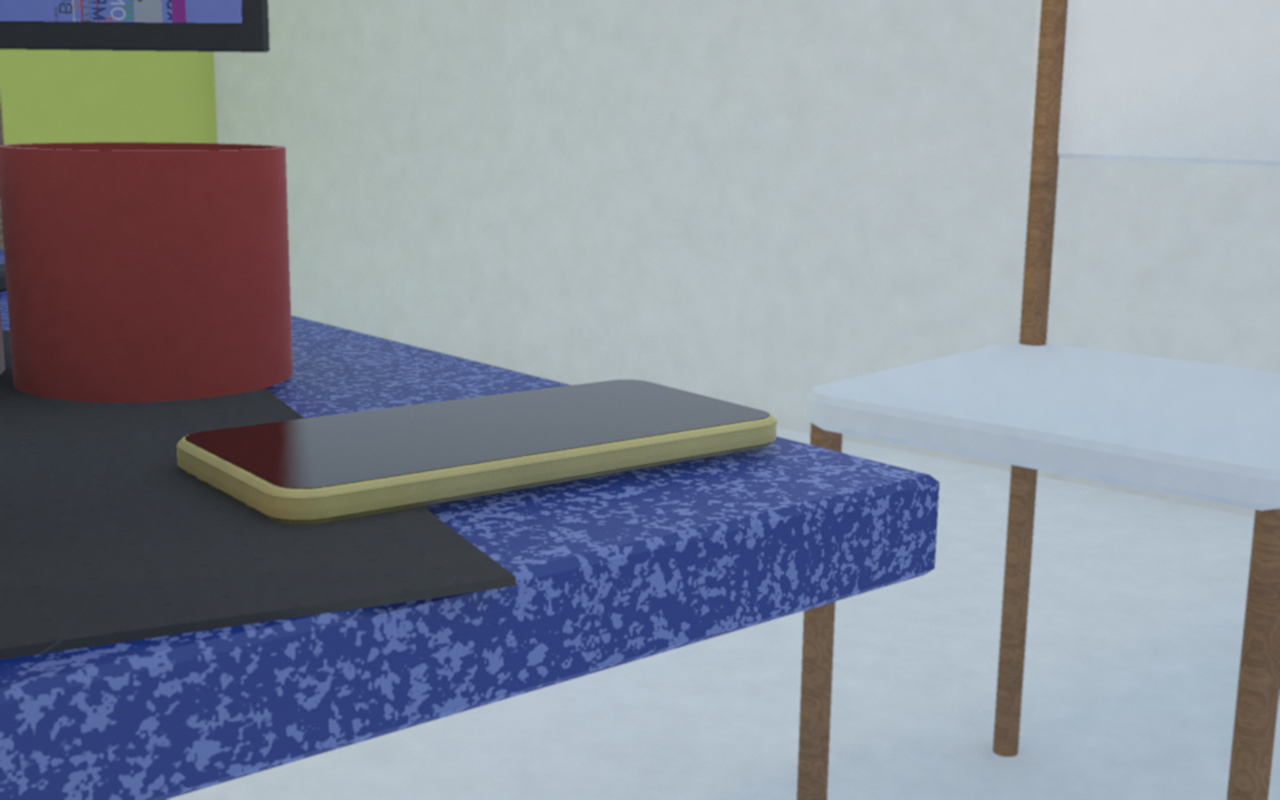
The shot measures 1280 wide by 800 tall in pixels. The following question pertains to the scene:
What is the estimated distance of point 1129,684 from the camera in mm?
1850

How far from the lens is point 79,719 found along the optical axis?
25.1 cm

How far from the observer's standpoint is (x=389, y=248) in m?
4.097

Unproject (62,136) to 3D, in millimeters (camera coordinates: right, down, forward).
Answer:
(-1636, -746, 4198)

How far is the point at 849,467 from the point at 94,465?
19.8cm

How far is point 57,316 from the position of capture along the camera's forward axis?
45.9 cm

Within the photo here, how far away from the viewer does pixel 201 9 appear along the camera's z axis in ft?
2.100

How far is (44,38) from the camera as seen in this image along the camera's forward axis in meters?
0.649

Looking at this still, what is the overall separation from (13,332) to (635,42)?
119.97 inches

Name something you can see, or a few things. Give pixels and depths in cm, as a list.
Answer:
- phone [464,447]: 37.3 cm

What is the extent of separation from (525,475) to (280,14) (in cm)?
419.5

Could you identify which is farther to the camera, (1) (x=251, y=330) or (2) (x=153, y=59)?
(2) (x=153, y=59)

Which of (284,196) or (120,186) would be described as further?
(284,196)

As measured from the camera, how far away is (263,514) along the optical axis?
1.112 feet

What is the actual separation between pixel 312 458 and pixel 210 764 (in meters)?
0.104

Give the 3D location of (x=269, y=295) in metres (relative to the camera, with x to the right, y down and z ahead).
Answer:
(-0.122, -0.034, 0.486)

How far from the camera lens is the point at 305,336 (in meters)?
0.607

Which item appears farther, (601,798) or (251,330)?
(601,798)
